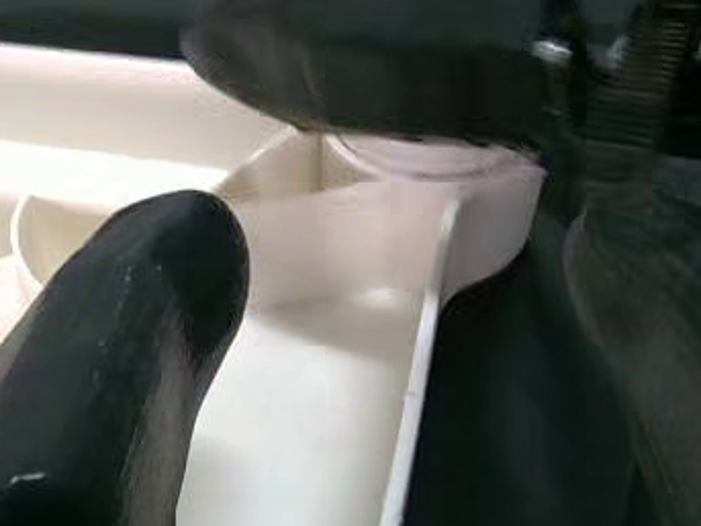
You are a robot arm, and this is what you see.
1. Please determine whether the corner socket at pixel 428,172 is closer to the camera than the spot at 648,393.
no
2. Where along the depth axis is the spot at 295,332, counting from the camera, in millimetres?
182 mm
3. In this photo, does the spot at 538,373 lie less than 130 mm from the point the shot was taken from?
no
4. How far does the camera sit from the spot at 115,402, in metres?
0.062 m
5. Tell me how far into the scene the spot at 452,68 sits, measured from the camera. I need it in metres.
0.111 m
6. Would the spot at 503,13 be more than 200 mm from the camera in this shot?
no
